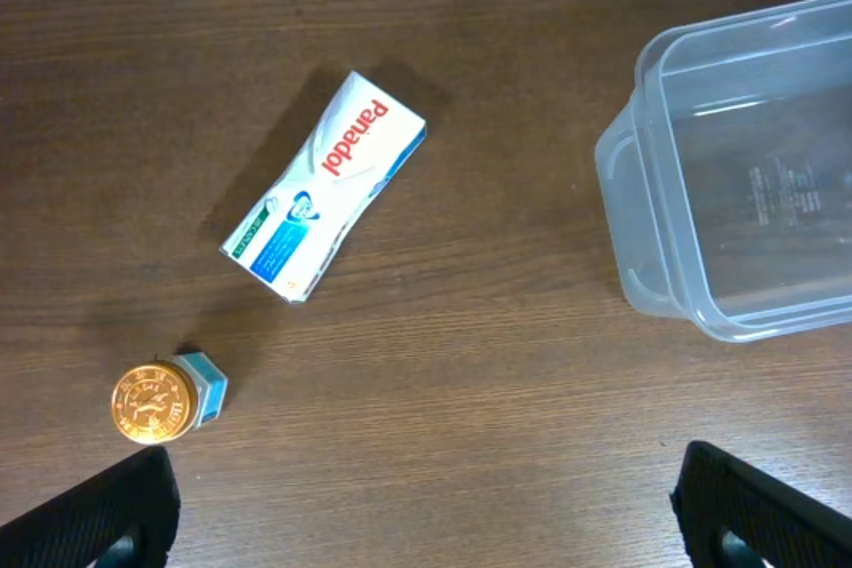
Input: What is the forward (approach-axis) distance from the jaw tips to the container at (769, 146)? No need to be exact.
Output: 25 cm.
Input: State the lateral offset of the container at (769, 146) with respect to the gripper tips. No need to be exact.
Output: Right by 20 cm.
